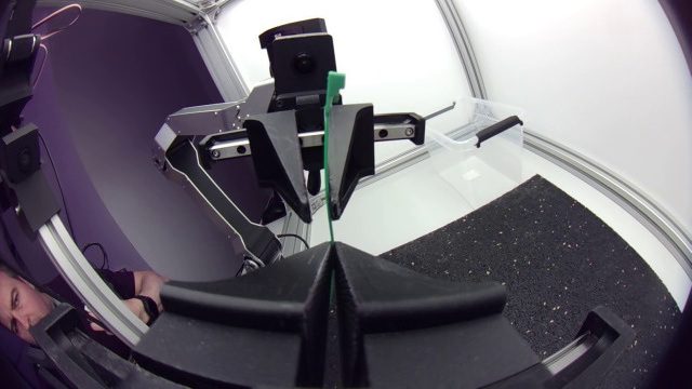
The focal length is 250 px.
| nearer to lens (the spot at pixel column 170, row 225 / the spot at pixel column 201, row 15) | The spot at pixel column 201, row 15 |
| nearer to lens (the spot at pixel column 433, row 190 / the spot at pixel column 151, row 32) | The spot at pixel column 433, row 190 |
| nearer to lens (the spot at pixel column 185, row 79 / the spot at pixel column 360, row 28) | The spot at pixel column 360, row 28 |
